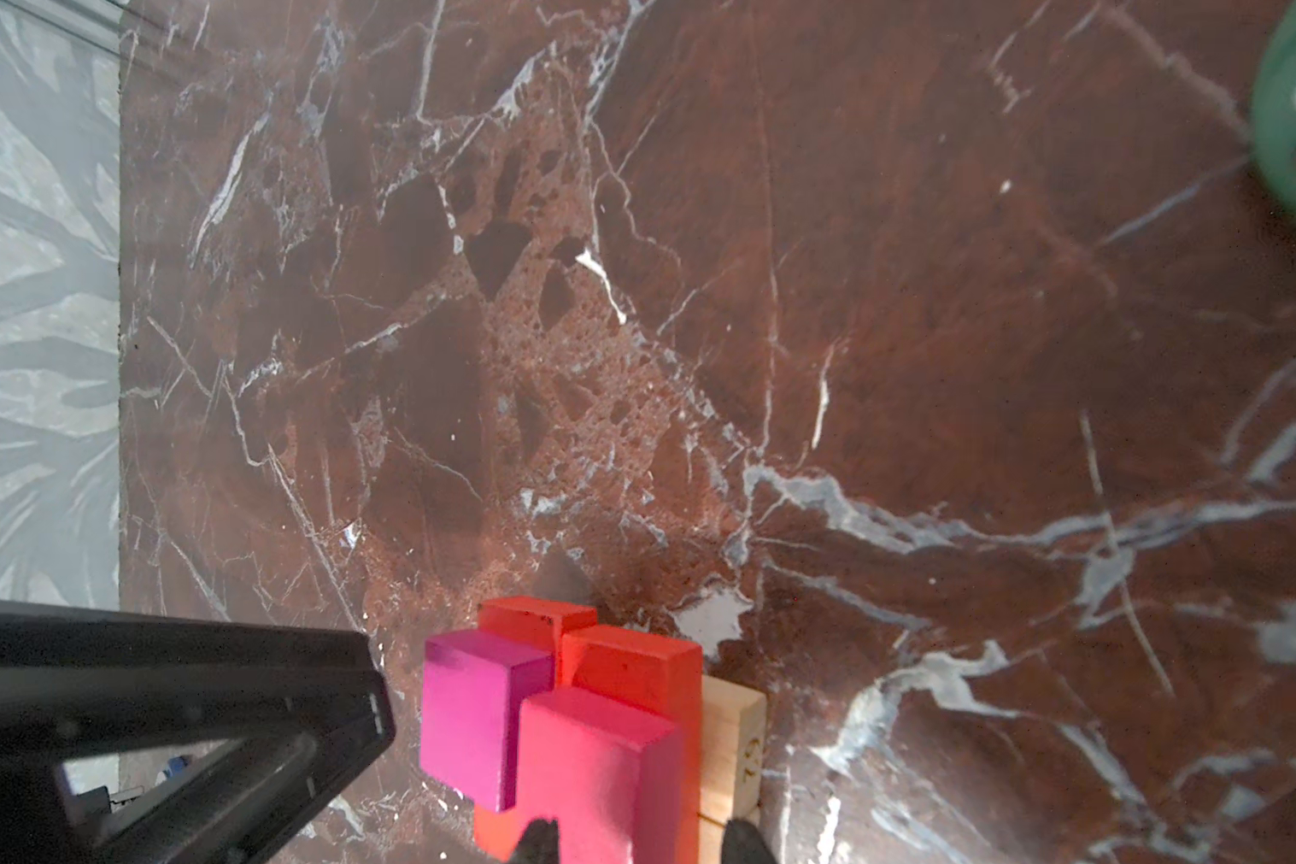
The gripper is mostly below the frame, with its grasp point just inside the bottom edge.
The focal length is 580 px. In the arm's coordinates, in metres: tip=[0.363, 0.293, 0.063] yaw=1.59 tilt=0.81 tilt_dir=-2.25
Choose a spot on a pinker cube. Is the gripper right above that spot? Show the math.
Pinker cube: at (595, 779)
Spot straight below the gripper: (668, 819)
Error right in the image ~ -0.011 m
Error up in the image ~ 0.006 m
Image right, in the arm's axes = (cos(yaw), sin(yaw)) = (cos(1.59), sin(1.59)) = (-0.019, 1.000)
Image up, in the arm's axes = (-sin(yaw), cos(yaw)) = (-1.000, -0.019)
Move = error right * image right + error up * image up = -0.011 * (-0.019, 1.000) + 0.006 * (-1.000, -0.019) = (-0.006, -0.011) m
Goal = tip + move = (0.363, 0.293) + (-0.006, -0.011) = (0.357, 0.282) m
Length of the move = sqrt((-0.006)**2 + (-0.011)**2) = 0.013 m
Lined up (within 0.02 m)? 0.013 < 0.02, so yes
